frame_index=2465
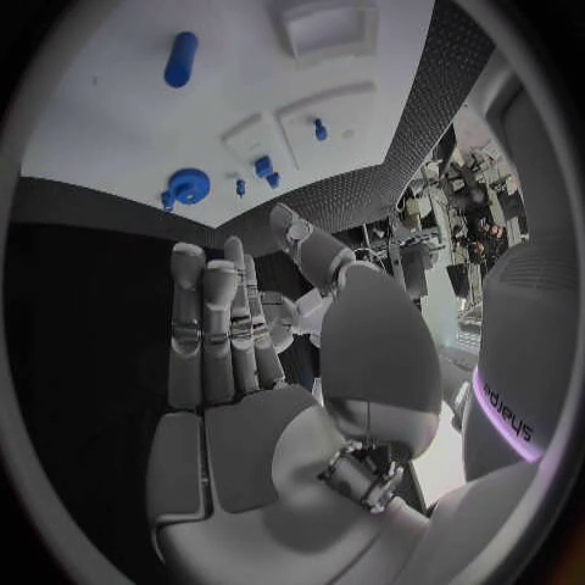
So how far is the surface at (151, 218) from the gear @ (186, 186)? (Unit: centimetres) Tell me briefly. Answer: ~12.6 cm
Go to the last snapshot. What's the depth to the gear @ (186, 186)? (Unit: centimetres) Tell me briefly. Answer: The camera is 18.3 cm from the gear @ (186, 186).
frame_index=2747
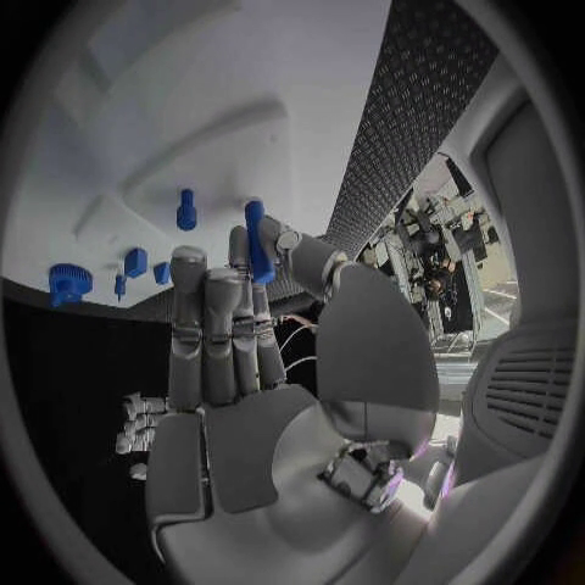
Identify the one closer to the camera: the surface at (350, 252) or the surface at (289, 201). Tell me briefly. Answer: It's the surface at (289, 201).
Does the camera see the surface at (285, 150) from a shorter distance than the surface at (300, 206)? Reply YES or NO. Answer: YES
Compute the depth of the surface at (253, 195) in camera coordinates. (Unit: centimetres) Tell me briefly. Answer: 11.6 cm or so.
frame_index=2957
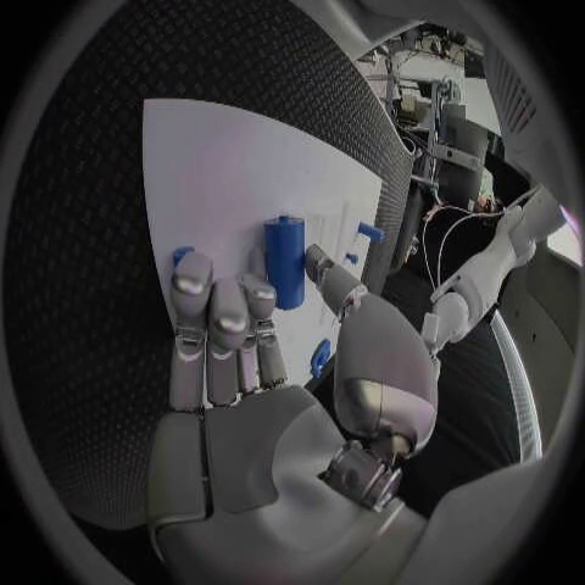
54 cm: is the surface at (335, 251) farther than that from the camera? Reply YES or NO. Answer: NO
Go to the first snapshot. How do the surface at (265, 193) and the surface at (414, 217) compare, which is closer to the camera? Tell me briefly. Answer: The surface at (265, 193) is nearer.
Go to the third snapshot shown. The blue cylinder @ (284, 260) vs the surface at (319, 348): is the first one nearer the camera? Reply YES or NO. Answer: YES
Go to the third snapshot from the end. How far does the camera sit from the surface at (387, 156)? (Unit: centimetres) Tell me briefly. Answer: Approximately 23.0 cm.
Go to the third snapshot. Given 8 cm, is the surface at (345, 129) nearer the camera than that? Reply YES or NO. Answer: NO
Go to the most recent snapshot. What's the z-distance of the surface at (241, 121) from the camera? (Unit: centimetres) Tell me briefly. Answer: The depth is 8.8 cm.
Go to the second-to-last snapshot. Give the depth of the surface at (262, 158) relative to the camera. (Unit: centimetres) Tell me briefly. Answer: Its depth is about 8.9 cm.
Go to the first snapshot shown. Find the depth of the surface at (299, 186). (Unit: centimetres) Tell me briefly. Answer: Maybe 29.5 cm.
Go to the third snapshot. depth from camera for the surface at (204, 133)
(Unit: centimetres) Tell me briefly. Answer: Around 7.6 cm.
